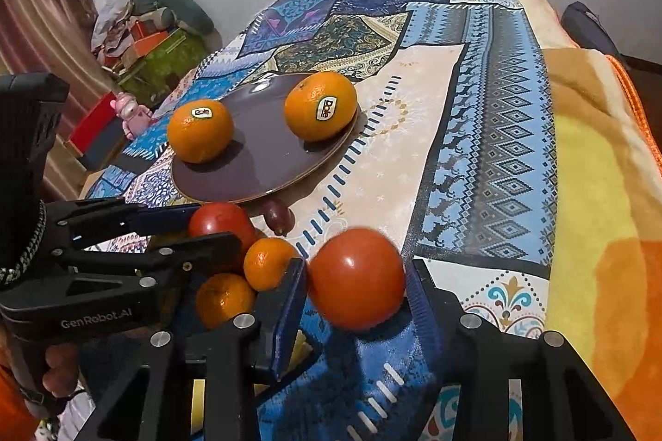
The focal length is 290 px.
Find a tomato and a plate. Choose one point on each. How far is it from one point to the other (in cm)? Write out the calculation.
Tomato: at (356, 274), depth ~ 10.3 cm
Plate: at (263, 159), depth ~ 24.5 cm
Difference in the image plane ~ 10.3 cm
Depth difference = 24.5 - 10.3 = 14.2 cm
Total distance = sqrt(difference in the image plane**2 + depth difference**2) = sqrt(10.3**2 + 14.2**2) = 17.5 cm
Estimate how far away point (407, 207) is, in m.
0.175
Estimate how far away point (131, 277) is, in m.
0.085
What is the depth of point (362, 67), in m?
0.318
